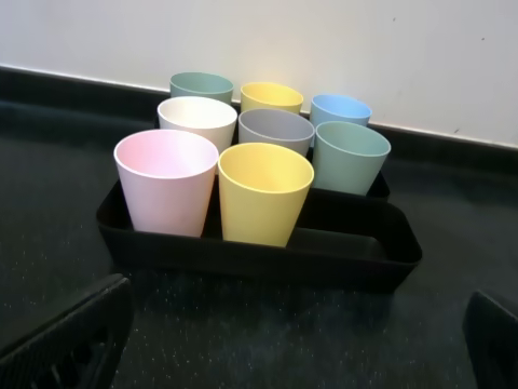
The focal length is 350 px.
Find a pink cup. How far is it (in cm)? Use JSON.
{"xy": [166, 158], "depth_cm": 29.4}
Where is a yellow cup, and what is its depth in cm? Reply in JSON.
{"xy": [264, 172], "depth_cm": 30.6}
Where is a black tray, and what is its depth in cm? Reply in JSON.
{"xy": [349, 241], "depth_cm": 34.8}
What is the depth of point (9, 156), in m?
0.38
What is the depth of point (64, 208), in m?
0.33
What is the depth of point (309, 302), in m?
0.28
